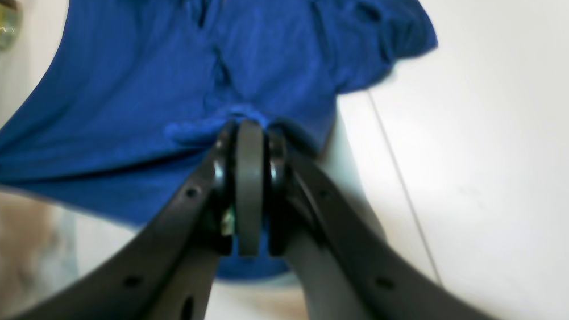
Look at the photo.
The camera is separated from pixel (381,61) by 232 mm.
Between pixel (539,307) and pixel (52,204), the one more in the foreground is pixel (539,307).
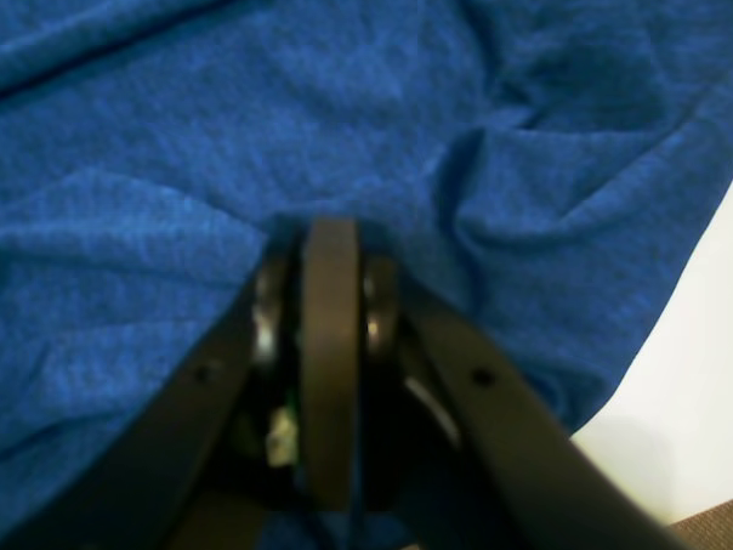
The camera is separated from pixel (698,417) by 168 mm.
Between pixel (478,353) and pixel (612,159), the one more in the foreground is pixel (478,353).
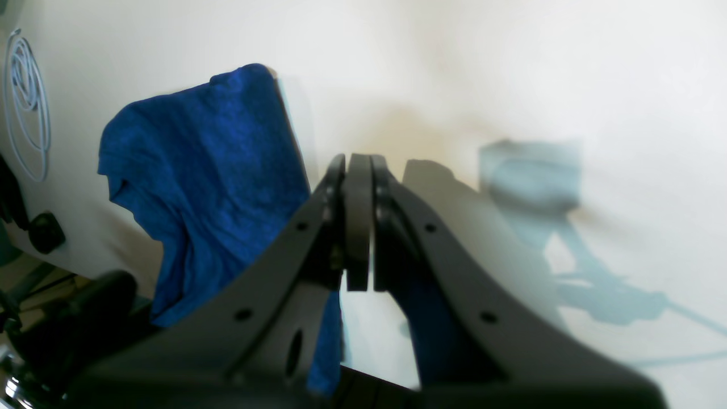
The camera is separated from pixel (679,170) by 123 mm.
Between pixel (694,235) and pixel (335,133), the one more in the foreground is pixel (694,235).
